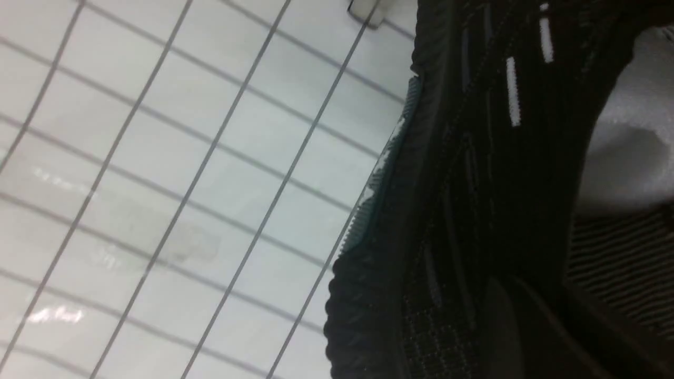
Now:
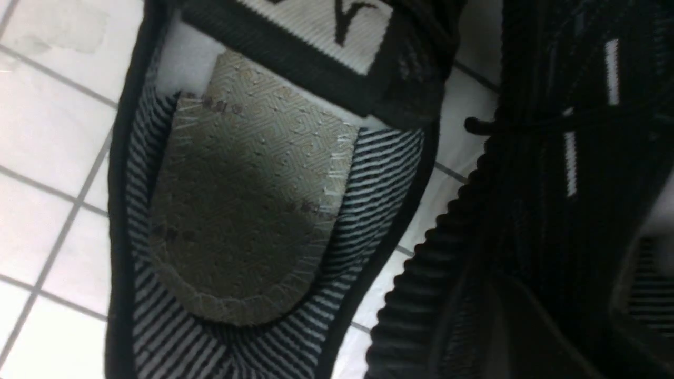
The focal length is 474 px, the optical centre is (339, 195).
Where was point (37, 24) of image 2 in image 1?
[177, 245]
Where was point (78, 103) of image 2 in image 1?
[199, 291]
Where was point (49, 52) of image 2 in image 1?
[183, 262]
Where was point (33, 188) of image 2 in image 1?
[168, 346]
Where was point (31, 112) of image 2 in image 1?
[171, 298]
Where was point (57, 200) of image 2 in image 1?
[183, 352]
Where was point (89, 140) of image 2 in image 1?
[205, 313]
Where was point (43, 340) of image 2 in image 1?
out of view
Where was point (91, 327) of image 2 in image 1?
out of view
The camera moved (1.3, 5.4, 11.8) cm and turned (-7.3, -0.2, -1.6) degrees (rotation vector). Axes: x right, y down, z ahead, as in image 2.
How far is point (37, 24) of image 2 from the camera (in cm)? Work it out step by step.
In image 1: (177, 245)
Lens distortion: small
With the camera's turn undone = (177, 245) rotated by (7.3, 0.2, 1.6) degrees = (179, 180)
Parallax in y = 180 - 24 = 156 px
Pixels from centre = 180 - 195 = -15 px
Depth = (focal length * move down - pixels from centre * move ahead) / parallax = (474 * 5.4 - (-15) * 11.8) / 156 = (2559.6 - (-177)) / 156 = 2736.6 / 156 = 17.5 cm
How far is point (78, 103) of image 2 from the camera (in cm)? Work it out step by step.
In image 1: (199, 291)
Lens distortion: small
With the camera's turn undone = (199, 291) rotated by (7.3, 0.2, 1.6) degrees = (201, 226)
Parallax in x = 201 - 78 = 123 px
Pixels from centre = 201 - 339 = -138 px
Depth = (focal length * move right - pixels from centre * move ahead) / parallax = (474 * 1.3 - (-138) * 11.8) / 123 = (616.2 - (-1628.4)) / 123 = 2244.6 / 123 = 18.2 cm
